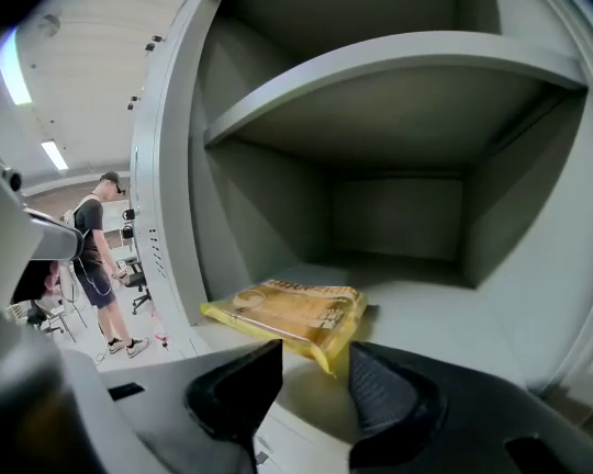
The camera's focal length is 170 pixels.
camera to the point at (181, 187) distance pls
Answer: approx. 0.137m
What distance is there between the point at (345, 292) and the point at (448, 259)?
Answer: approx. 0.333m
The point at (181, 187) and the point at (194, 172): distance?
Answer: approx. 0.043m
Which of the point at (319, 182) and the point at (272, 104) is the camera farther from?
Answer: the point at (319, 182)
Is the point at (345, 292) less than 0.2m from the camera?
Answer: yes
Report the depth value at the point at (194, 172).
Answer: approx. 0.170m
